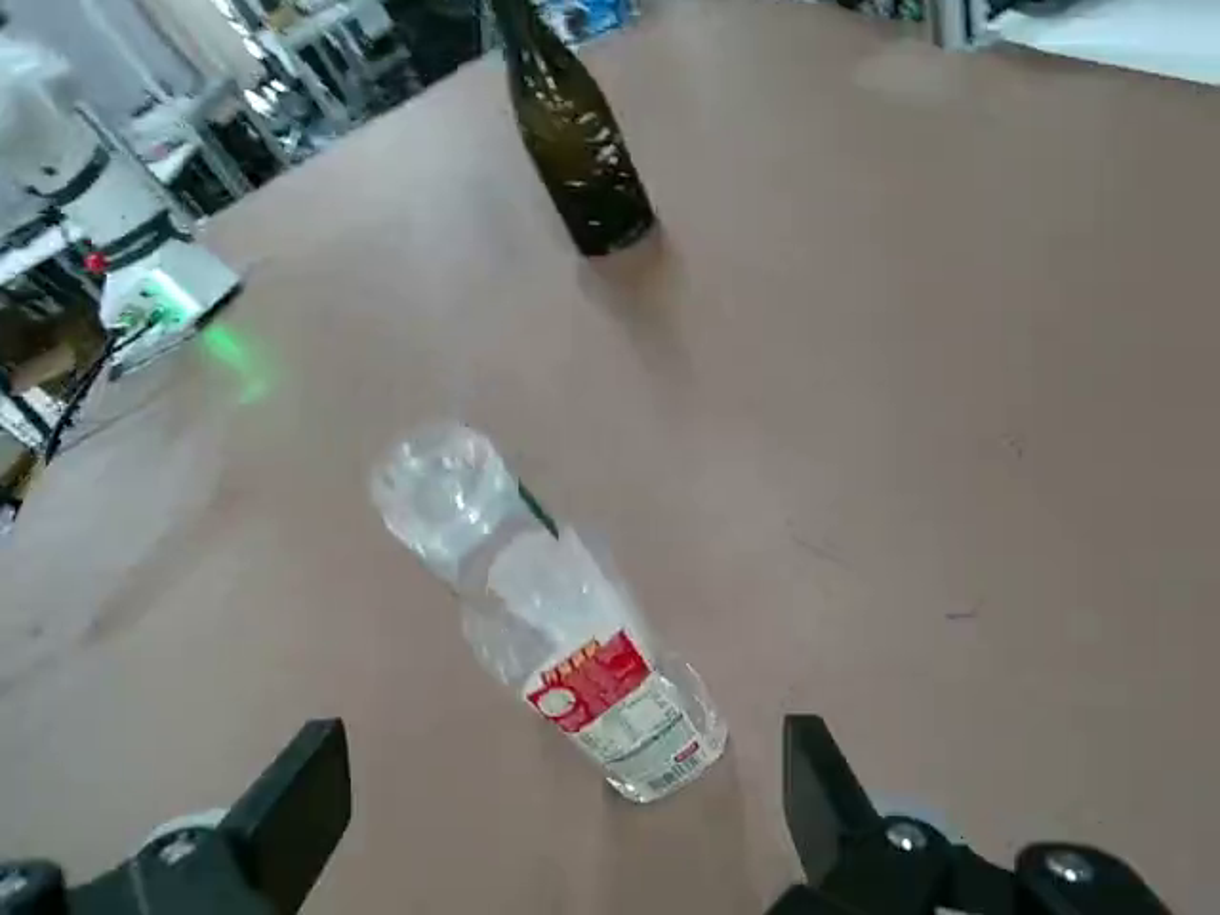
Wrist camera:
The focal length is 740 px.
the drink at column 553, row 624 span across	6 centimetres
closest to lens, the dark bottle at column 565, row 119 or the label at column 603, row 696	the label
